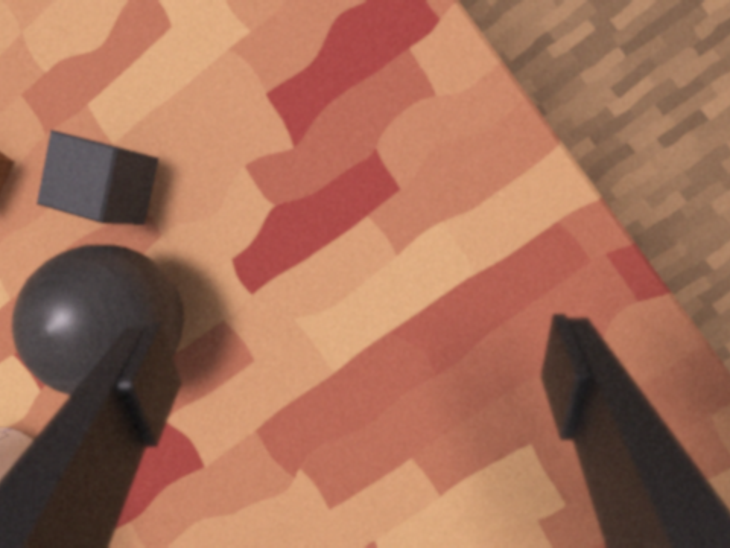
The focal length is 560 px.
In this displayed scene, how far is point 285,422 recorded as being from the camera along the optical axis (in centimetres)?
26.9

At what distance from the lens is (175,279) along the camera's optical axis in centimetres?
27.6

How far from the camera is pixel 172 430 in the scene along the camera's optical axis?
0.923 feet

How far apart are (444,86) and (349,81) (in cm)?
4.3

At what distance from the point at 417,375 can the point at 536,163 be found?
106 mm

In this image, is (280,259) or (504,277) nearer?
(504,277)

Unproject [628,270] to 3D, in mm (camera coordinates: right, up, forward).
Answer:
(110, 2, 233)

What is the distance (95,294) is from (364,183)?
11.9 cm

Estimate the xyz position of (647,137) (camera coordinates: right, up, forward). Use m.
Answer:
(0.536, 0.259, 1.056)

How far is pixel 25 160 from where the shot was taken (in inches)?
11.36

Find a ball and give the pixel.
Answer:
[90, 309]

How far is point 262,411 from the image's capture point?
0.888 feet

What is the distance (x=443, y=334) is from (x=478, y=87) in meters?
0.11

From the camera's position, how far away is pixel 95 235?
0.929 ft

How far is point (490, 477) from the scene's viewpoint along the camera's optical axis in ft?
0.82

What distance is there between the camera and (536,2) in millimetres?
1082

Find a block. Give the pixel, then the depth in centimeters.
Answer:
(96, 180), 24.3 centimeters
